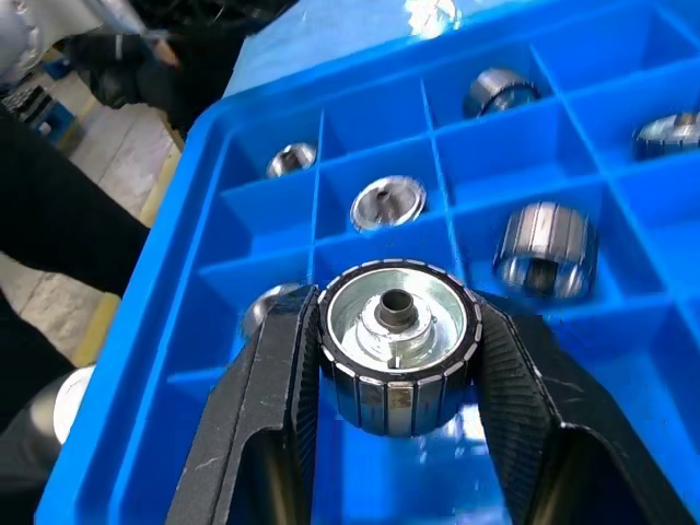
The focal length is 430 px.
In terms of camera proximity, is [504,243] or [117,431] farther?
[504,243]

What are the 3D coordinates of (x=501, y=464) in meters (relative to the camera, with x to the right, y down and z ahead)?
(0.027, 0.034, 0.073)

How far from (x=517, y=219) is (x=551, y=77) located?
0.261 feet

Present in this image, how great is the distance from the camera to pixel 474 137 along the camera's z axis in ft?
0.605

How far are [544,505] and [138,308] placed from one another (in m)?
0.135

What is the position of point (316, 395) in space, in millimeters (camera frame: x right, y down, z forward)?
(-5, 24, 78)

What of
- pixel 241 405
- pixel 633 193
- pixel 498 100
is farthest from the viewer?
pixel 498 100

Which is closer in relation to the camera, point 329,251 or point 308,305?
point 308,305

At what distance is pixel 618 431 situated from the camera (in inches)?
2.25

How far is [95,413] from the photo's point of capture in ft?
0.414

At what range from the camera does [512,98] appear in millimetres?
194

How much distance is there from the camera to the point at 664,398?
12.5cm

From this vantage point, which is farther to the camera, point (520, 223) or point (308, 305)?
point (520, 223)

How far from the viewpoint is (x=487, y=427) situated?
0.262 ft

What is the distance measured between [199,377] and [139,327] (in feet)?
0.088

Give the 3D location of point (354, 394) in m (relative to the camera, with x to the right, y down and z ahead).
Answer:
(0.002, 0.025, 0.081)

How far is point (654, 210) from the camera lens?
0.150 m

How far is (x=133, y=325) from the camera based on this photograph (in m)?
0.145

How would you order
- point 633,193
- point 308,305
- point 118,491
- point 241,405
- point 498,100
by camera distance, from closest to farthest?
point 241,405, point 308,305, point 118,491, point 633,193, point 498,100

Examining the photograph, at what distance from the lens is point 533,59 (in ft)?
0.655

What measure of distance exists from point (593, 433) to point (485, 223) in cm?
11.0

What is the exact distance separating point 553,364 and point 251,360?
0.047 m

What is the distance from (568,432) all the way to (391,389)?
0.029m
